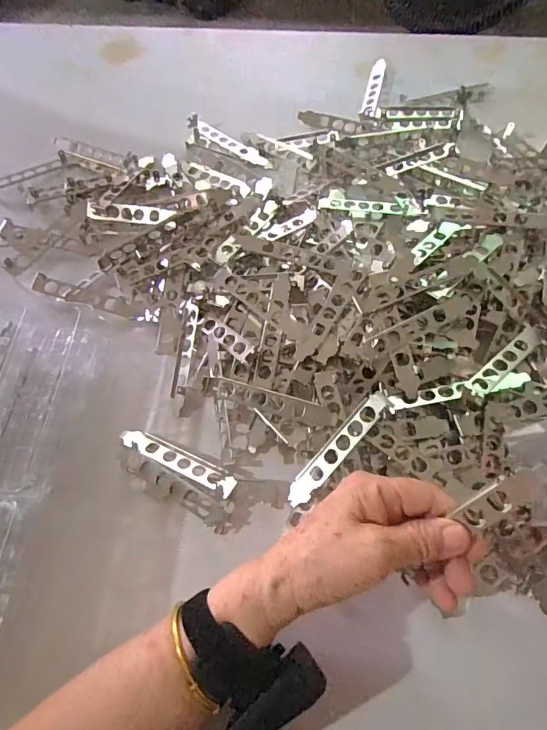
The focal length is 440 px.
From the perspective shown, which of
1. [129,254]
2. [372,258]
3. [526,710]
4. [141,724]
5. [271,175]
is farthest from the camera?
[271,175]

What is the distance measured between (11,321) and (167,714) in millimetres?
346

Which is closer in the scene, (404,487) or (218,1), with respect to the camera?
(404,487)

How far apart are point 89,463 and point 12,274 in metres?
0.243

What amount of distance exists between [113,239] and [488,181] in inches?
16.71

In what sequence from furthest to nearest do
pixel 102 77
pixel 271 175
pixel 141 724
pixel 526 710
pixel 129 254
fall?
1. pixel 102 77
2. pixel 271 175
3. pixel 129 254
4. pixel 526 710
5. pixel 141 724

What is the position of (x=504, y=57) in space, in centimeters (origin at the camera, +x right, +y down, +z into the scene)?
(33.1, -44.1, 63.8)

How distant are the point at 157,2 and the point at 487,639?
2.918m

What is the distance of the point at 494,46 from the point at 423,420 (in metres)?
0.609

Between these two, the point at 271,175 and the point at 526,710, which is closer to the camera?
the point at 526,710

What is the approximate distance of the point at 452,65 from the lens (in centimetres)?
62.9

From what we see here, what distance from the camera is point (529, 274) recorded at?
0.429m

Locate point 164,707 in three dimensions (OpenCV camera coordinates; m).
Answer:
(-0.064, 0.203, 0.263)

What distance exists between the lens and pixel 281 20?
221.4 centimetres

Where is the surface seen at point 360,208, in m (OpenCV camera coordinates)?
(0.099, -0.178, 0.504)

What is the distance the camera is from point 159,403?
0.428 metres

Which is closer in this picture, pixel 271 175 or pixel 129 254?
pixel 129 254

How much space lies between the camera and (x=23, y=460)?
0.381 m

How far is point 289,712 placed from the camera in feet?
0.959

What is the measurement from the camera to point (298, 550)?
0.277 m

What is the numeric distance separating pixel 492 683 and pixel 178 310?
40.9cm

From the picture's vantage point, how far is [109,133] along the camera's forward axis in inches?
23.72

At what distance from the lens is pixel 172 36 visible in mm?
681
